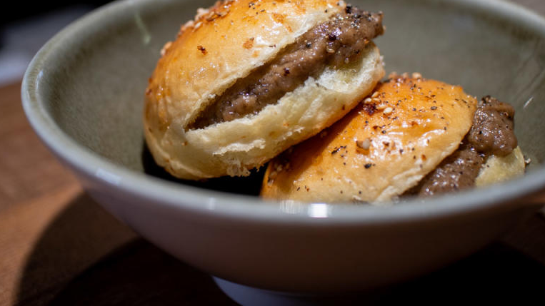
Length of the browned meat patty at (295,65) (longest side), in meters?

0.057

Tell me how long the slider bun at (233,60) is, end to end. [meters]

0.061

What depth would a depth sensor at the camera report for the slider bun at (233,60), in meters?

0.179

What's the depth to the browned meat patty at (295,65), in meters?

0.178

